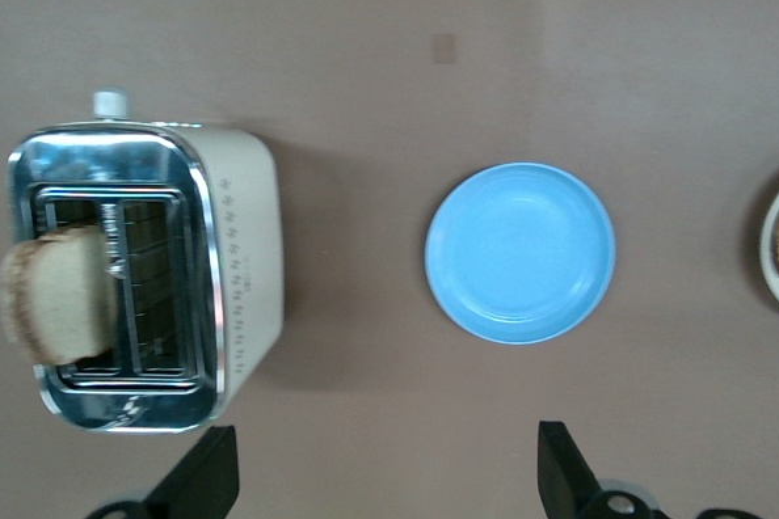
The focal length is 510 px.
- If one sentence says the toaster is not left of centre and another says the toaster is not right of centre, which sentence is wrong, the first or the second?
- the first
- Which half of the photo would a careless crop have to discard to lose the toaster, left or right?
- left
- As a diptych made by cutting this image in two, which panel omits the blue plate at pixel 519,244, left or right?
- left
